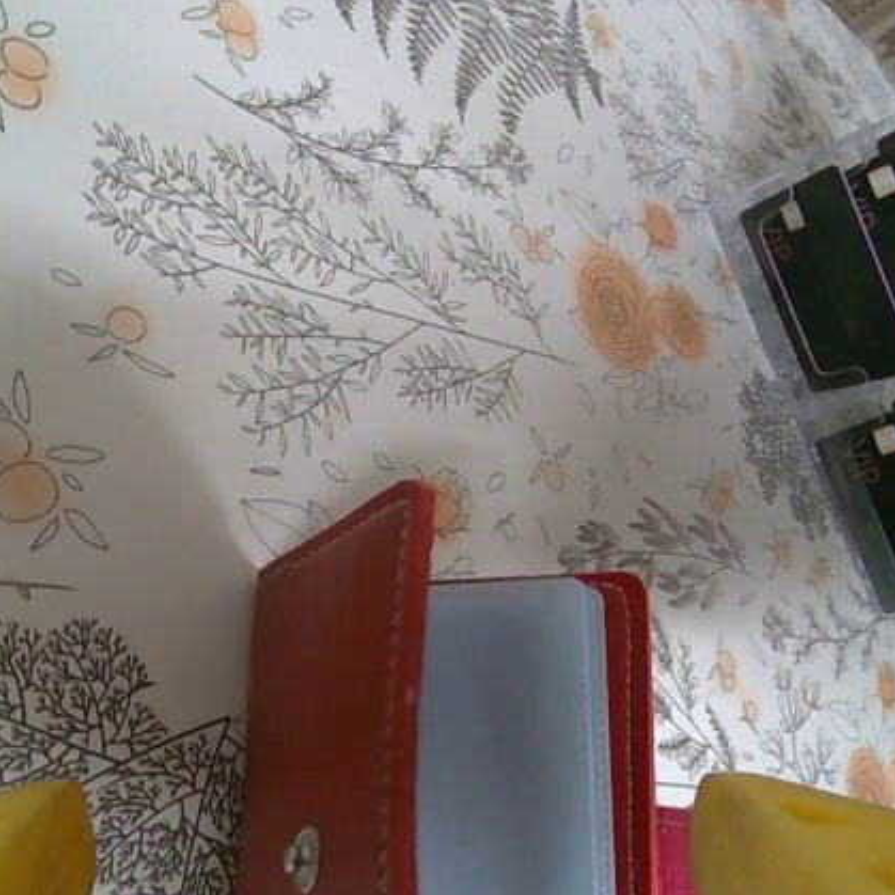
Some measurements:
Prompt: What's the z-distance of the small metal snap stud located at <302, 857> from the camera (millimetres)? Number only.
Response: 132

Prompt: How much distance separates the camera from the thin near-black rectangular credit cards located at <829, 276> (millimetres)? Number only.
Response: 331

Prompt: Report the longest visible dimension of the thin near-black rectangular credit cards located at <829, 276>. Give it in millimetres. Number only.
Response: 81

